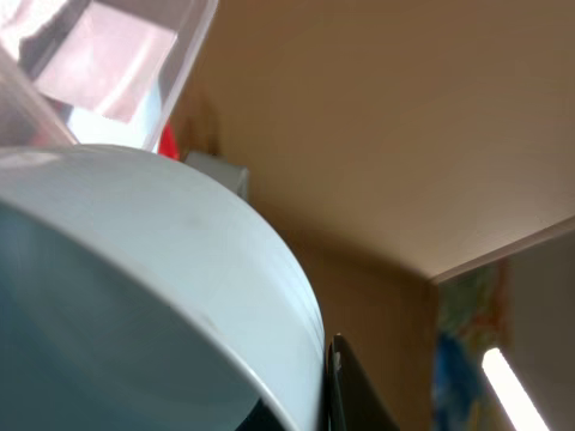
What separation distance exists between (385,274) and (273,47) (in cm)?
74.1

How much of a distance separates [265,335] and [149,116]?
0.219 m

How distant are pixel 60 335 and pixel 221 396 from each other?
0.166 feet

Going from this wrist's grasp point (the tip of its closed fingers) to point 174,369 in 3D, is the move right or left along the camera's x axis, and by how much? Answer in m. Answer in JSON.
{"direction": "left", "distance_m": 0.043}

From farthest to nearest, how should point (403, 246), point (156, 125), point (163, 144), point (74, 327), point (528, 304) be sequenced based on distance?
point (528, 304) > point (403, 246) > point (163, 144) > point (156, 125) > point (74, 327)

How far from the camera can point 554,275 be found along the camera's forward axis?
1.734m

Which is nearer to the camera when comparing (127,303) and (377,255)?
(127,303)

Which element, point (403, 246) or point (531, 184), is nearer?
point (531, 184)

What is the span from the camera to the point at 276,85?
603mm

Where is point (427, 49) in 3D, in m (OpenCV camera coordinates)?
(0.174, -0.206, 0.468)

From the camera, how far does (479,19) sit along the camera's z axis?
0.413m

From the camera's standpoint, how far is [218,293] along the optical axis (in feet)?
0.202

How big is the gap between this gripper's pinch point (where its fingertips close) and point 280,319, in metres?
0.031

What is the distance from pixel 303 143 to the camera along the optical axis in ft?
2.329

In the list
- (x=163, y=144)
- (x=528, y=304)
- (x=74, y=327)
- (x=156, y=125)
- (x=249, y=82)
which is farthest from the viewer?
(x=528, y=304)

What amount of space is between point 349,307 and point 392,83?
650mm

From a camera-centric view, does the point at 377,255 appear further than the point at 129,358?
Yes

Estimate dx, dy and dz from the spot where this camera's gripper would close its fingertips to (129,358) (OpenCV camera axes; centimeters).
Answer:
(-5.5, 0.9, 2.7)

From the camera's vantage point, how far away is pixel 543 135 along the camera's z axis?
21.15 inches

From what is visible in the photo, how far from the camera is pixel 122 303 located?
0.120 metres

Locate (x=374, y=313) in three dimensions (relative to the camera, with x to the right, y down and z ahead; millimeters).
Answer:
(234, 261, 1021)

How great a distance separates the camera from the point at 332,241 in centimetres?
104.6

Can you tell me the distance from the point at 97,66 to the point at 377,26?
0.334 meters

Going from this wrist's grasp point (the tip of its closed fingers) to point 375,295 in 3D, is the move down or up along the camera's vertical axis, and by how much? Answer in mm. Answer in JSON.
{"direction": "down", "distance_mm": 183}

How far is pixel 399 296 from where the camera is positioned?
1.048 m

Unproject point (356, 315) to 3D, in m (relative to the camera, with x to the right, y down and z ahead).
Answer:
(0.183, 0.264, 1.013)

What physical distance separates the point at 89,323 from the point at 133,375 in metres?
0.021
